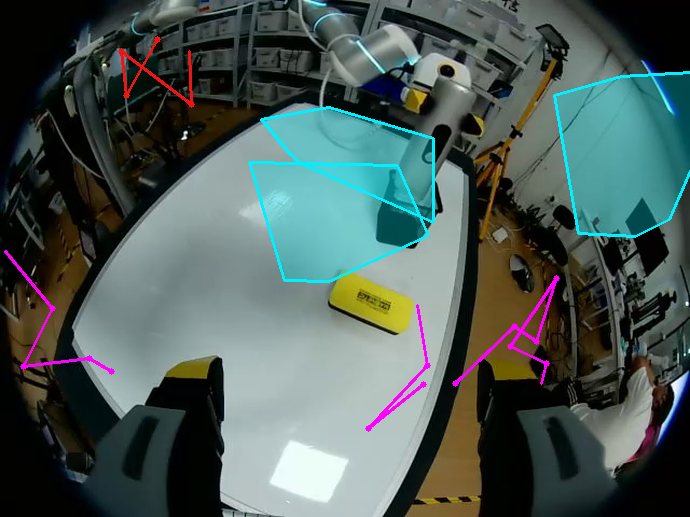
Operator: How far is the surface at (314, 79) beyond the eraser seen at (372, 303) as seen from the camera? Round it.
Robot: 135 cm
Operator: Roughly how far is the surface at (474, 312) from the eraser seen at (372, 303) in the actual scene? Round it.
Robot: 131 cm
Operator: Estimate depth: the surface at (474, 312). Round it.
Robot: 131 cm
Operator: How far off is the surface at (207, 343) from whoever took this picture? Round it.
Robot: 24 cm
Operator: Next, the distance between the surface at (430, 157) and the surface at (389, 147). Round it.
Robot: 36 cm
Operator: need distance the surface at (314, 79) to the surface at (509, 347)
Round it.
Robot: 282 cm
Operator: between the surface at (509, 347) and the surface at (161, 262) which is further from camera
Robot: the surface at (509, 347)
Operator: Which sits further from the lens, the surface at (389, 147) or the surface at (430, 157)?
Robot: the surface at (389, 147)
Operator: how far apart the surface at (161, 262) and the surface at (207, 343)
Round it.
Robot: 16 cm
